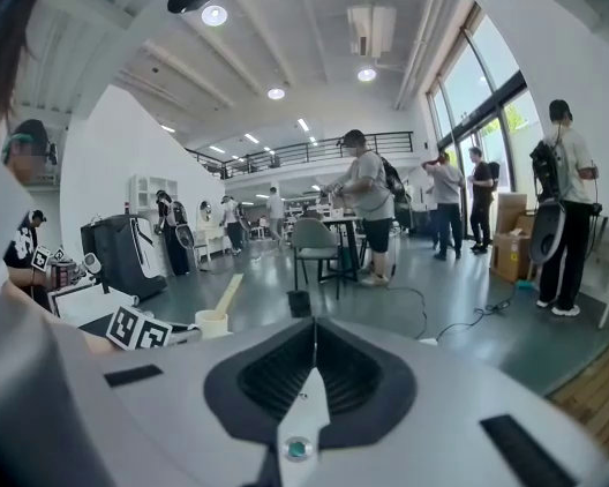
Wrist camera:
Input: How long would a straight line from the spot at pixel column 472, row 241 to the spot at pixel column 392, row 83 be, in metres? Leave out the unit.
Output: 6.01
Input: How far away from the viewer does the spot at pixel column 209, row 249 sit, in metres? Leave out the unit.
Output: 4.14
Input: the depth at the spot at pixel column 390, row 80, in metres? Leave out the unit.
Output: 4.29
